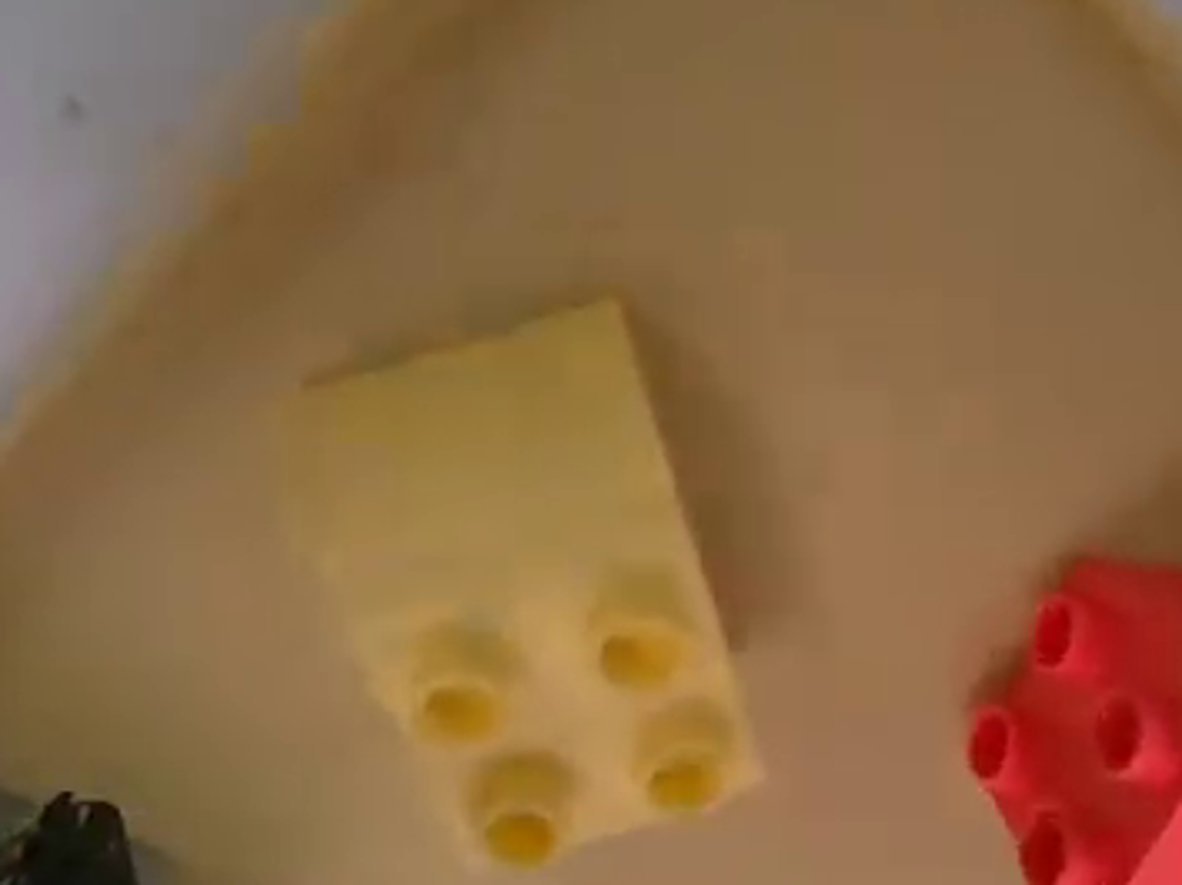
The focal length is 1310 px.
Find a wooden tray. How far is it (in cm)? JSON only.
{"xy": [876, 128], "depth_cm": 12.1}
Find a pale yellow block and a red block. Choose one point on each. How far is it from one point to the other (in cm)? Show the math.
Pale yellow block: pixel (525, 572), depth ~ 11.5 cm
Red block: pixel (1160, 759), depth ~ 12.5 cm
Difference in the image plane ~ 6.3 cm
Depth difference = 12.5 - 11.5 = 1.0 cm
Total distance = sqrt(difference in the image plane**2 + depth difference**2) = sqrt(6.3**2 + 1.0**2) = 6.4 cm
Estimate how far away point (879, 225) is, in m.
0.126
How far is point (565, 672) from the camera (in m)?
0.118
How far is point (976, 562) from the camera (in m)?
0.146
